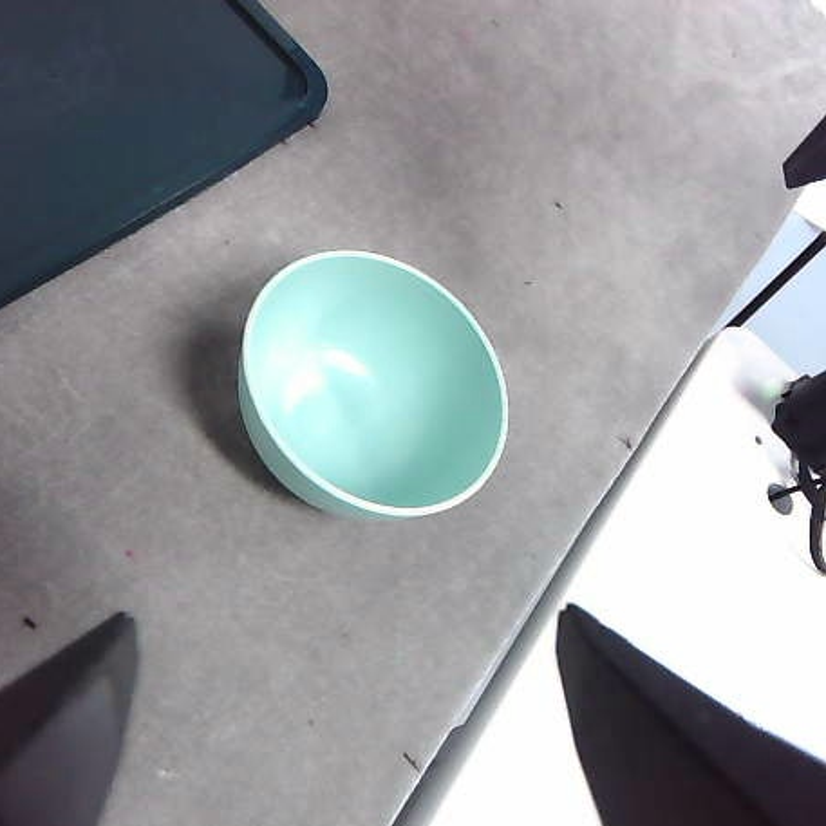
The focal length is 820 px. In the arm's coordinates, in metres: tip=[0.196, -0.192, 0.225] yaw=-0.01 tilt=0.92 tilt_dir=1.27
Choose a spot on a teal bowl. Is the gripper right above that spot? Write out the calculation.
Teal bowl: pixel (373, 384)
Spot straight below the gripper: (151, 783)
Error right in the picture ≈ 0.083 m
Error up in the picture ≈ 0.180 m
Picture right, in the arm's axes = (cos(yaw), sin(yaw)) = (cos(-0.01), sin(-0.01)) = (1.000, -0.010)
Picture up, in the arm's axes = (-sin(yaw), cos(yaw)) = (0.010, 1.000)
Move = error right × picture right + error up × picture up = 0.083 × (1.000, -0.010) + 0.180 × (0.010, 1.000) = (0.085, 0.179) m
Goal = tip + move = (0.196, -0.192) + (0.085, 0.179) = (0.281, -0.013) m
Distance to move = √(0.085² + 0.179²) = 0.198 m
Lined up (within 0.02 m)? 0.198 ≥ 0.02, so no
